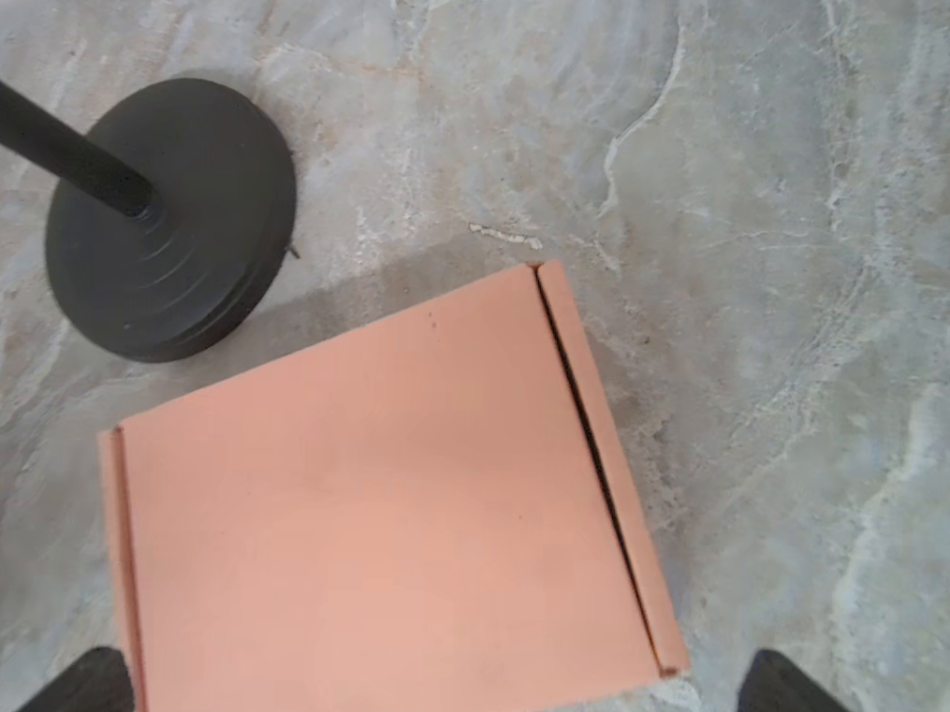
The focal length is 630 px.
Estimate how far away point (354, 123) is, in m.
0.26
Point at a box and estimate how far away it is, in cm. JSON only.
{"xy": [387, 566], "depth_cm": 17.3}
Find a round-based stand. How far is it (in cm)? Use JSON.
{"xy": [156, 281], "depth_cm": 24.8}
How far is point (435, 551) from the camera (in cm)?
17.0
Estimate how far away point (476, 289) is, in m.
0.18
